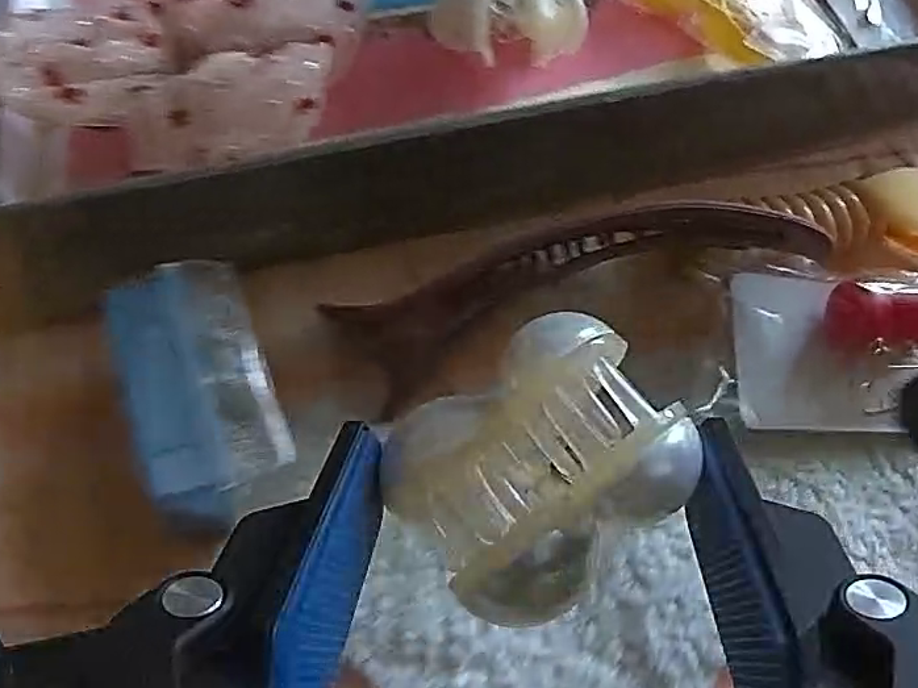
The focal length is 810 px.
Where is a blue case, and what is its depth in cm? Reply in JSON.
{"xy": [196, 392], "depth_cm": 12.6}
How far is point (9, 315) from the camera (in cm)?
15.5
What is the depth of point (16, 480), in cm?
13.6
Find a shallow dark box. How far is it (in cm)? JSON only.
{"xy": [505, 169], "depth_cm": 17.2}
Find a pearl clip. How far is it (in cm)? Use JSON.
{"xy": [545, 465], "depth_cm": 10.2}
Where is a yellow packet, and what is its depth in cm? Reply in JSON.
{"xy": [716, 4], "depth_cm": 22.2}
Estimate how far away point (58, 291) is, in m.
0.149
